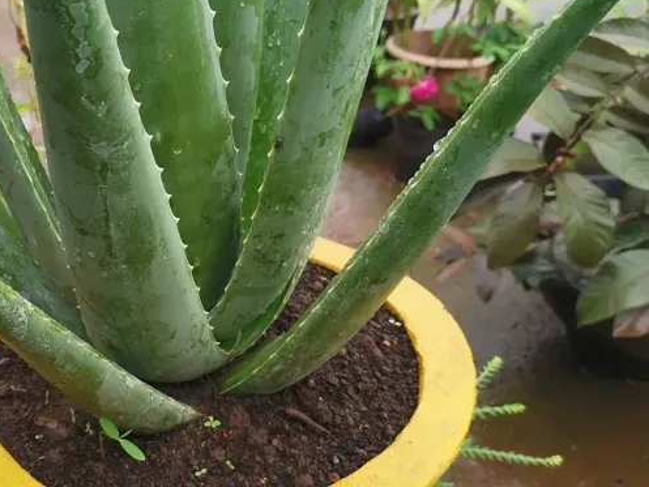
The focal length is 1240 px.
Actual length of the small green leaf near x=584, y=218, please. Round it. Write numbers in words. Nine centimetres
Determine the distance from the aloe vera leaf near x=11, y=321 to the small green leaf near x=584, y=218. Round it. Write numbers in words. Fifty-nine centimetres
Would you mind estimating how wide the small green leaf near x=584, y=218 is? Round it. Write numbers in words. Four centimetres
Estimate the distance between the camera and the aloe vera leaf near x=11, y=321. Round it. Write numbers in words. Seventy-six centimetres
